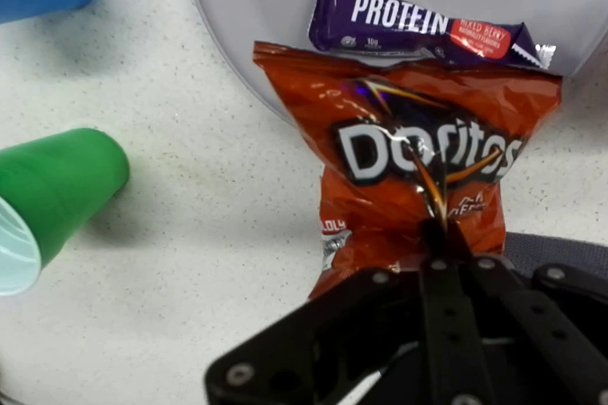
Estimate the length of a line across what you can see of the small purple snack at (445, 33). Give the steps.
Actual size ≈ 13.4 cm
Opposite edges: (312, 20), (534, 43)
Size in pixels = √((534 - 312)² + (43 - 20)²) = 223 px
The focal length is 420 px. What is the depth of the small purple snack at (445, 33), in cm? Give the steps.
Distance = focal length × actual size / size in pixels = 420 × 13.4 / 223 = 25.2 cm
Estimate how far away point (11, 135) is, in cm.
35.0
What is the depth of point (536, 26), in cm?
26.2
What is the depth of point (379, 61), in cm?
27.6
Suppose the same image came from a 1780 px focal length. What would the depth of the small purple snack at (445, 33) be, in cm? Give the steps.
Distance = focal length × actual size / size in pixels = 1780 × 13.4 / 223 = 107.0 cm
